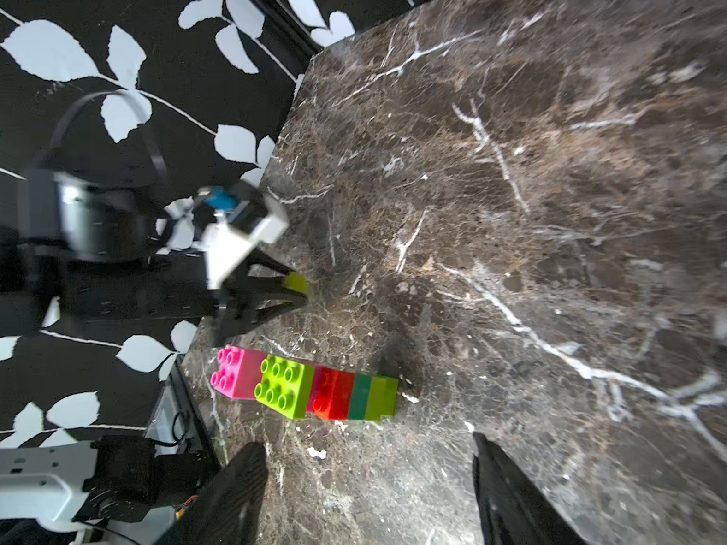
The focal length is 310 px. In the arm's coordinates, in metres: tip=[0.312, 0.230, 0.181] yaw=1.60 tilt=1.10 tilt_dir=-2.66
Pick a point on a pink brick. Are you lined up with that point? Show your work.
Pink brick: pixel (237, 378)
Going straight down, the gripper lands at: (533, 451)
Gap right in the image ≈ -0.146 m
Gap up in the image ≈ 0.039 m
Image right, in the arm's axes = (cos(yaw), sin(yaw)) = (cos(1.60), sin(1.60)) = (-0.029, 1.000)
Image up, in the arm's axes = (-sin(yaw), cos(yaw)) = (-1.000, -0.029)
Move = gap right × image right + gap up × image up = -0.146 × (-0.029, 1.000) + 0.039 × (-1.000, -0.029) = (-0.035, -0.147) m
Goal = tip + move = (0.312, 0.230) + (-0.035, -0.147) = (0.277, 0.083) m
Length of the move = √((-0.035)² + (-0.147)²) = 0.151 m
Lined up (within 0.02 m)? 0.151 ≥ 0.02, so no
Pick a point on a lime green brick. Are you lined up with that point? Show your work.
Lime green brick: pixel (283, 390)
Going straight down, the gripper lands at: (533, 451)
Gap right in the image ≈ -0.116 m
Gap up in the image ≈ 0.032 m
Image right, in the arm's axes = (cos(yaw), sin(yaw)) = (cos(1.60), sin(1.60)) = (-0.029, 1.000)
Image up, in the arm's axes = (-sin(yaw), cos(yaw)) = (-1.000, -0.029)
Move = gap right × image right + gap up × image up = -0.116 × (-0.029, 1.000) + 0.032 × (-1.000, -0.029) = (-0.029, -0.117) m
Goal = tip + move = (0.312, 0.230) + (-0.029, -0.117) = (0.283, 0.113) m
Length of the move = √((-0.029)² + (-0.117)²) = 0.121 m
Lined up (within 0.02 m)? 0.121 ≥ 0.02, so no
